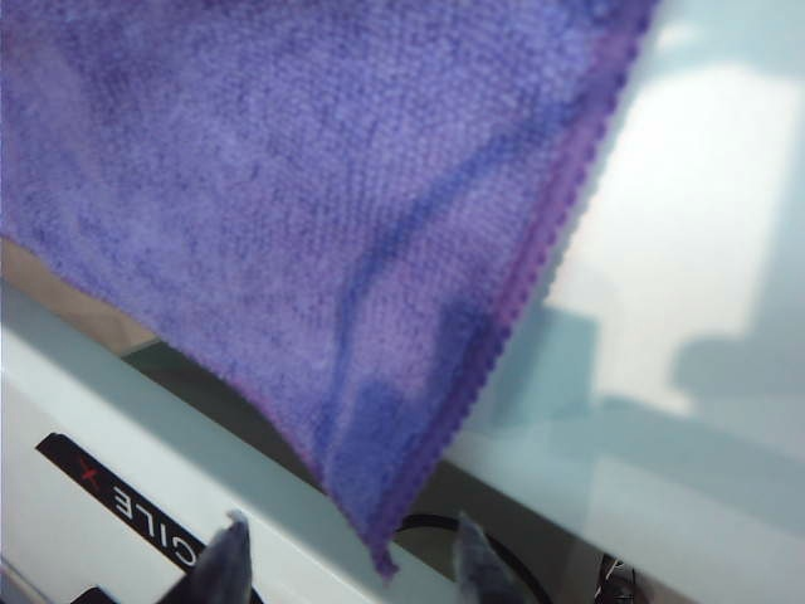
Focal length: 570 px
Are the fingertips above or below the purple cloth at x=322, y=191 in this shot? In the shot, the fingertips are below the purple cloth at x=322, y=191.
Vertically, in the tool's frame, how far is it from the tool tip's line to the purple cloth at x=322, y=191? Estimate: 0.044 m up.
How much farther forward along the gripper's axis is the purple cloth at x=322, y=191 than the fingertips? It's 0.037 m.
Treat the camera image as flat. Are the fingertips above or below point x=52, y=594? In the camera image, the fingertips are above point x=52, y=594.
